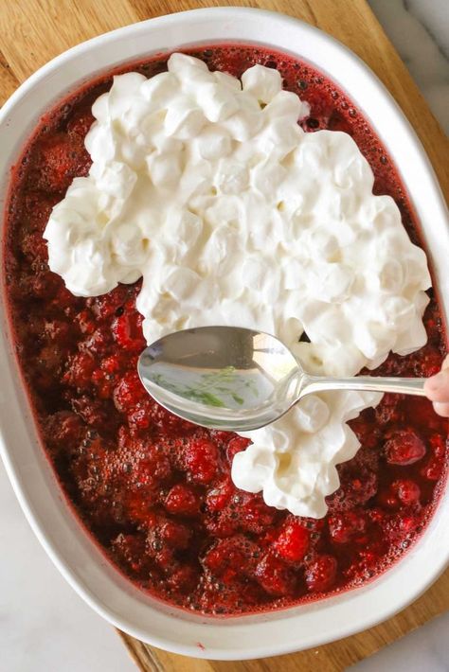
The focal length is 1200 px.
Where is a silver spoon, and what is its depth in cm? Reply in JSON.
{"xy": [240, 378], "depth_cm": 55.8}
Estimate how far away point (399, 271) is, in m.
0.532
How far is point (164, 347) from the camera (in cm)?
55.3
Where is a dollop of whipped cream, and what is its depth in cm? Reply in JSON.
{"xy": [245, 246], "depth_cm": 54.8}
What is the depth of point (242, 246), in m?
0.548
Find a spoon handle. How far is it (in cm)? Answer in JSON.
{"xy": [367, 384], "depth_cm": 51.9}
